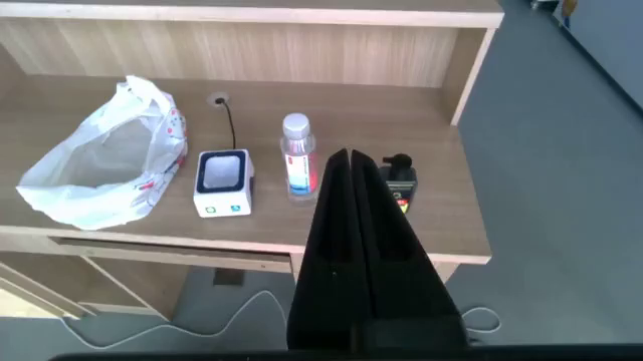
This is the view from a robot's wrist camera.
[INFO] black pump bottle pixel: x=403, y=188
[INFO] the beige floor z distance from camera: Not found.
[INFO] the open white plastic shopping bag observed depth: 68.1 cm.
